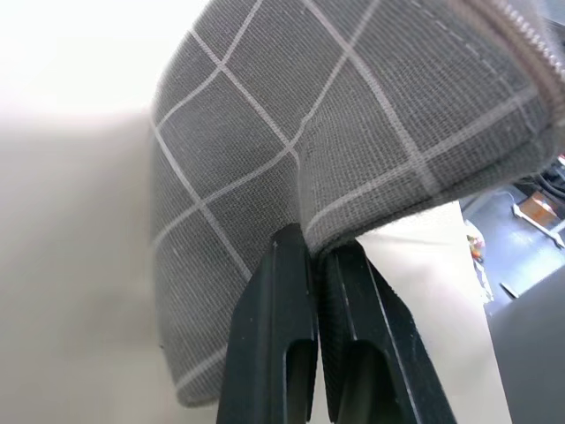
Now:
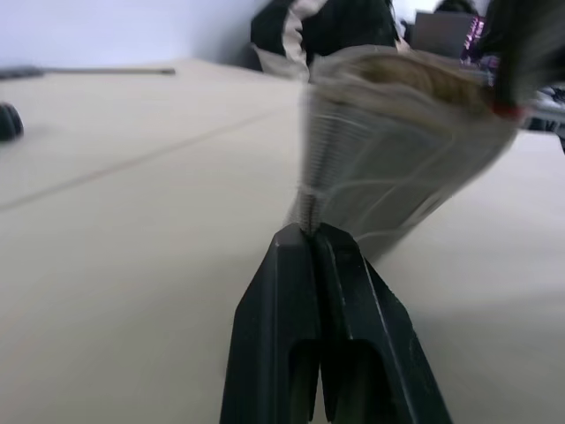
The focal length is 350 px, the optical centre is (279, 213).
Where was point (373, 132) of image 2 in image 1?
moved
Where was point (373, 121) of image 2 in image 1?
moved
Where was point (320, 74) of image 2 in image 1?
moved
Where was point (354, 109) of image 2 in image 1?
moved
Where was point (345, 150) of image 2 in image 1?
moved
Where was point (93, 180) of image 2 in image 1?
out of view
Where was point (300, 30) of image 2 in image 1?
out of view
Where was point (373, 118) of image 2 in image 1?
moved
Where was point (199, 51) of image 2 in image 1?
out of view
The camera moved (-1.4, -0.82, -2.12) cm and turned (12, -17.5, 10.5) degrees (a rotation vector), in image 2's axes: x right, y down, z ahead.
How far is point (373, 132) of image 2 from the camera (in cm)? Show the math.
Match in image 1: it moved, so can't triangulate
Estimated depth ≈ 8.3 cm
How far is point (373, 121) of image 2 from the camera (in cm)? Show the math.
Match in image 1: it moved, so can't triangulate
Estimated depth ≈ 8.1 cm
